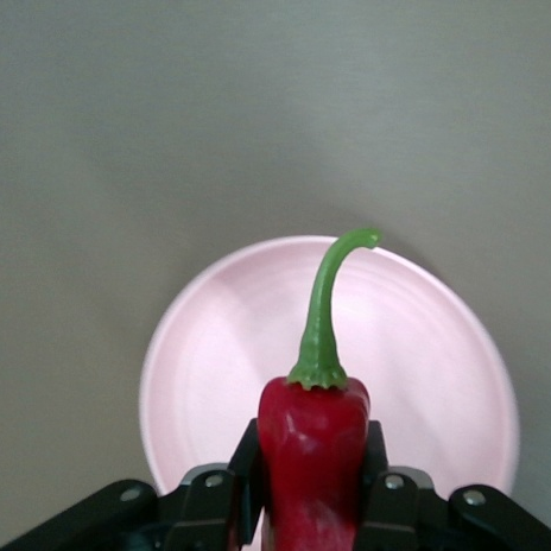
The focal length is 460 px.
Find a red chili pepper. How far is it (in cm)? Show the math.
Position in the image: (311, 410)
Opposite edges: (261, 396), (368, 402)
Apparent size = sqrt((368 - 261)^2 + (402 - 396)^2) = 107 px
Physical size: about 3.1 cm
Distance from the camera = focal length * physical size / apparent size = 460 * 3.1 / 107 = 13.3 cm
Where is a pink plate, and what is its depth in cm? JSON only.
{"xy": [428, 362], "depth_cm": 24.8}
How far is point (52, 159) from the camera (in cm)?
28.0
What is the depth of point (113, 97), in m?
0.269
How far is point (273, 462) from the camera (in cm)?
12.6
